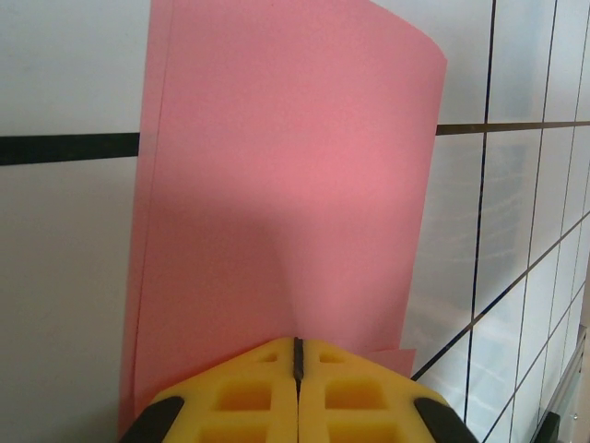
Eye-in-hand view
Q: Depth to the spot at column 121, row 276, please. Roughly is fine. Reply in plain English.
A: The estimated depth of the spot at column 121, row 276 from the camera is 64 mm.
Q: More than 60 mm between the camera and the spot at column 231, row 113? (yes/no)
A: yes
Q: Who is nearer to the camera, the spot at column 347, row 203 or the spot at column 162, row 209? Reply in plain English.
A: When the spot at column 347, row 203 and the spot at column 162, row 209 are compared by distance to the camera, the closer is the spot at column 162, row 209.
Q: does the camera sit more than 40 mm from the spot at column 267, row 258
(yes/no)
A: yes
